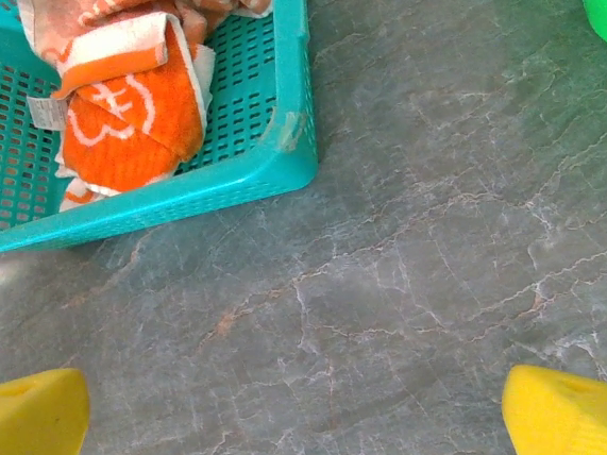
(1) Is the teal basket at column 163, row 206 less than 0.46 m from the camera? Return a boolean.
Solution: true
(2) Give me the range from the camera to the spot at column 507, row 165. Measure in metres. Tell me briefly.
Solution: The spot at column 507, row 165 sits about 0.236 m away.
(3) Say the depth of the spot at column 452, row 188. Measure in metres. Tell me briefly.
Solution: 0.246 m from the camera.
